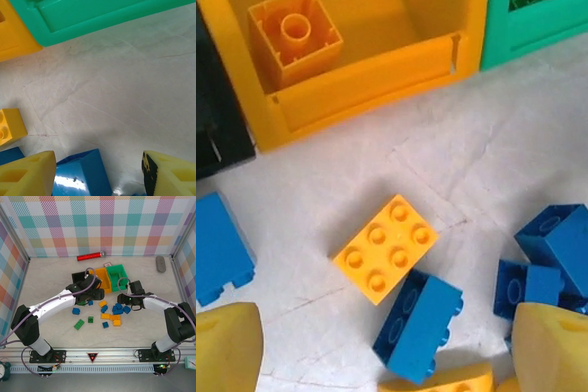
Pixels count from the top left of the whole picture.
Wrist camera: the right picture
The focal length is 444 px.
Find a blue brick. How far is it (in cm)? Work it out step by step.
Pixel: (418, 322)
Opposite edges: (395, 374), (441, 280)
Size in pixels = √((441 - 395)² + (374 - 280)²) = 105 px
Real size ≈ 4.8 cm
Depth = focal length × real size / size in pixels = 444 × 4.8 / 105 = 20.3 cm
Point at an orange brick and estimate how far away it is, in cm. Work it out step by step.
Pixel: (385, 244)
Opposite edges: (353, 283), (420, 216)
Size in pixels = √((420 - 353)² + (283 - 216)²) = 95 px
Real size ≈ 4.7 cm
Depth = focal length × real size / size in pixels = 444 × 4.7 / 95 = 22.0 cm
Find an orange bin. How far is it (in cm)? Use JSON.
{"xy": [381, 12], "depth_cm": 25.4}
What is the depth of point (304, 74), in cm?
20.7
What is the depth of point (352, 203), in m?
0.24
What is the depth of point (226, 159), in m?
0.19
